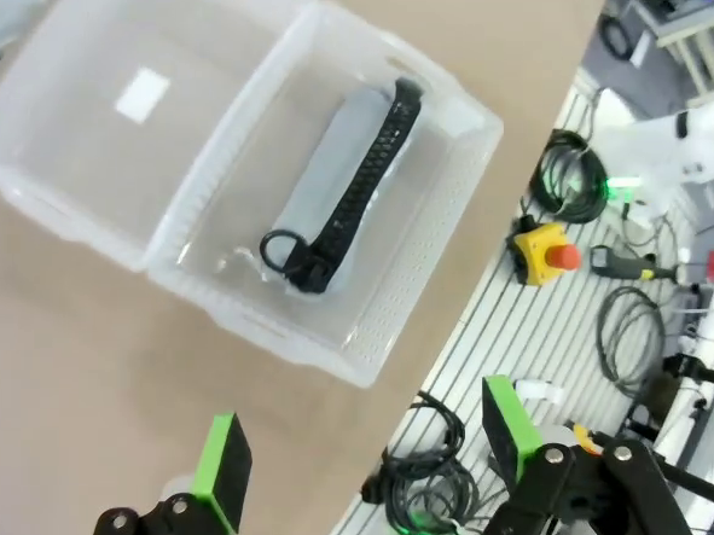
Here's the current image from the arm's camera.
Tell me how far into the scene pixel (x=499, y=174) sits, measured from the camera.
~488 mm
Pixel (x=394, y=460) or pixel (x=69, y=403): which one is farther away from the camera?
pixel (x=394, y=460)
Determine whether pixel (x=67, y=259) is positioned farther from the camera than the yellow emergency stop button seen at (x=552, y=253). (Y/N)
N
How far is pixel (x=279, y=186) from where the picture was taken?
~415 mm
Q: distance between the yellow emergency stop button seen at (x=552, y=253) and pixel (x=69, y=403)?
~637 mm
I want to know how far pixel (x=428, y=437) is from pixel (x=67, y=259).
~541 mm
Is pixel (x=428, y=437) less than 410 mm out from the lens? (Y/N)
N
